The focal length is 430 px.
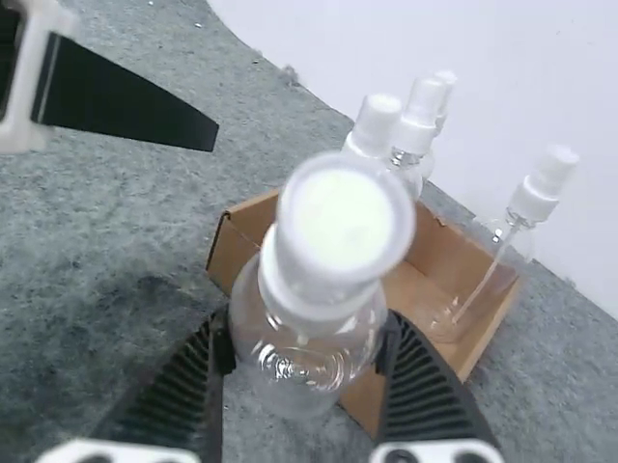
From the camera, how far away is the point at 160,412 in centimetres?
8.8

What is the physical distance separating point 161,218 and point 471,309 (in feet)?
0.732

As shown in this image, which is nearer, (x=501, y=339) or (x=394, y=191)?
(x=394, y=191)

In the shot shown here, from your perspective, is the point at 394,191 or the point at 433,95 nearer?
the point at 394,191

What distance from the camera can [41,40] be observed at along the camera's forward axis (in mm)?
104

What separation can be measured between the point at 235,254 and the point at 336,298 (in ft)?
0.557

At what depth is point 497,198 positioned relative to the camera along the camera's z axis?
452 millimetres

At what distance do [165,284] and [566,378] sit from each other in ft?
0.908

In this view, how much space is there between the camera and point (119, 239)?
26.2 cm

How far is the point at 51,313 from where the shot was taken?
216 millimetres

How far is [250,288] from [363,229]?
0.162ft

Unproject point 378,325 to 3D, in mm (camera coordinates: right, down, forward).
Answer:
(16, 24, 114)

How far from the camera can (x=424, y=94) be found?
0.772ft

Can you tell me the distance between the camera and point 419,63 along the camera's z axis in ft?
1.514

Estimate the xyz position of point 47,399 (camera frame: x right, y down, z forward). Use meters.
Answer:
(-0.116, 0.072, 0.188)

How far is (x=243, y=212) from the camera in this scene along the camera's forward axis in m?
0.250

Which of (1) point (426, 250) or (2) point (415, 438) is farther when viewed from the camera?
(1) point (426, 250)
